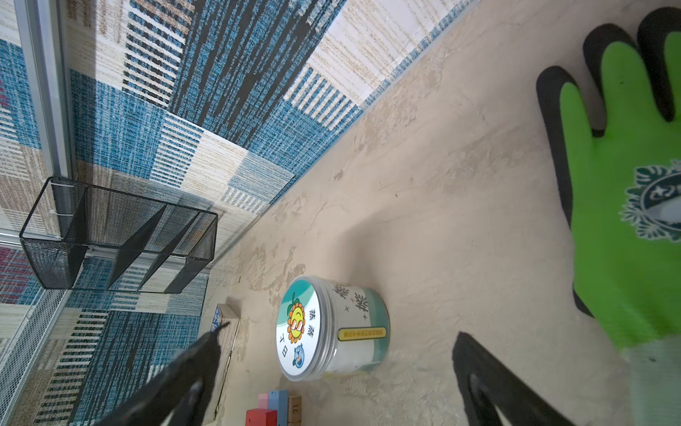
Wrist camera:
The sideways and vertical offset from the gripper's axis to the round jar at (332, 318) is 2 mm to the left and 79 mm down.
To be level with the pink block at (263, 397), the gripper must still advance 129 mm.
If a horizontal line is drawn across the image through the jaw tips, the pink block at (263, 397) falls below it.
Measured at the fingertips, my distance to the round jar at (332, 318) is 113 mm.
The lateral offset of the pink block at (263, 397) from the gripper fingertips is 100 mm to the left.
